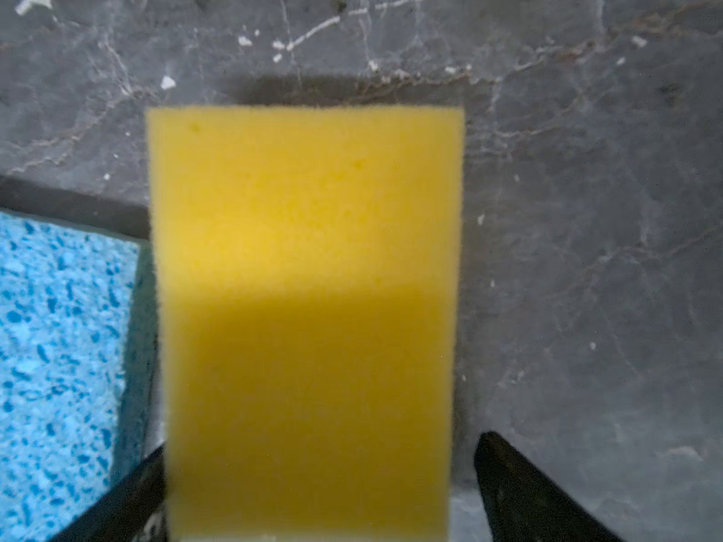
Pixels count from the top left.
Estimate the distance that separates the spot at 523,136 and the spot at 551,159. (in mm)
The real-world distance between the spot at 523,136 and the spot at 551,159 is approximately 11 millimetres.
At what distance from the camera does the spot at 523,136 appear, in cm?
The spot at 523,136 has a depth from the camera of 9.9 centimetres.
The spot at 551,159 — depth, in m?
In camera coordinates, the spot at 551,159 has a depth of 0.100 metres.
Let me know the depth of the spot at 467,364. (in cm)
The depth of the spot at 467,364 is 10.5 centimetres.
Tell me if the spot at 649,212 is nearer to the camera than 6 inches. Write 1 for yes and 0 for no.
1
